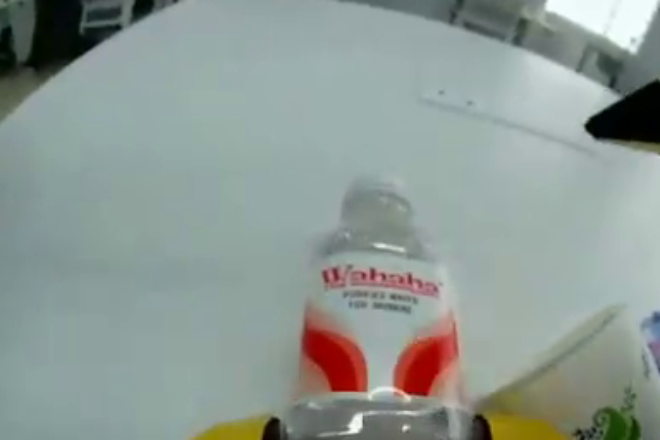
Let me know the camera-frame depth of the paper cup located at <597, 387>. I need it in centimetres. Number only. 9.3
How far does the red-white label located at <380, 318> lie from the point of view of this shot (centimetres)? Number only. 9.7
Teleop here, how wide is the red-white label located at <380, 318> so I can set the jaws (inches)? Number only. 1.7
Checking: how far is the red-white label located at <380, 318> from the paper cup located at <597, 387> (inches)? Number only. 2.9
